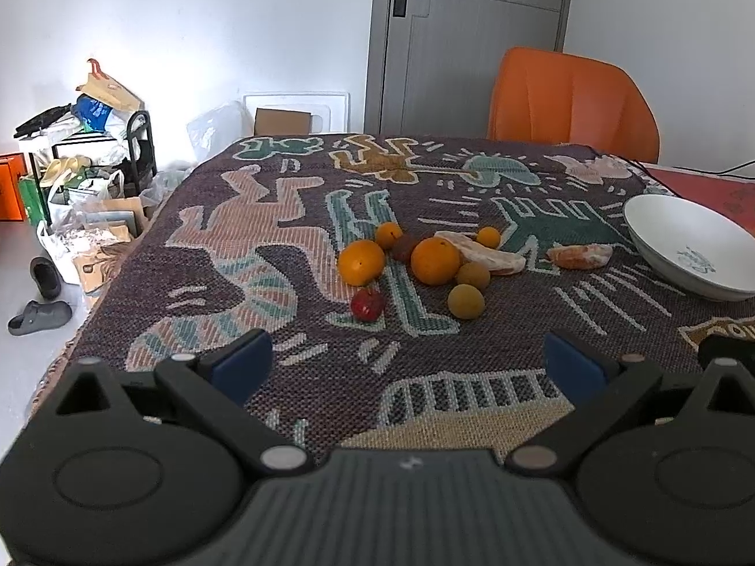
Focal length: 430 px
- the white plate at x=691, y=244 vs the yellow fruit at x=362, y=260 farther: the white plate
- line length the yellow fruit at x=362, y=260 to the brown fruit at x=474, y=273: 91 mm
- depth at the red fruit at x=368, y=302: 306 mm
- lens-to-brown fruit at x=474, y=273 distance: 346 mm
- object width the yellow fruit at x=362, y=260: 39 mm
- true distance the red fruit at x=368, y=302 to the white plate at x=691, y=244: 409 mm
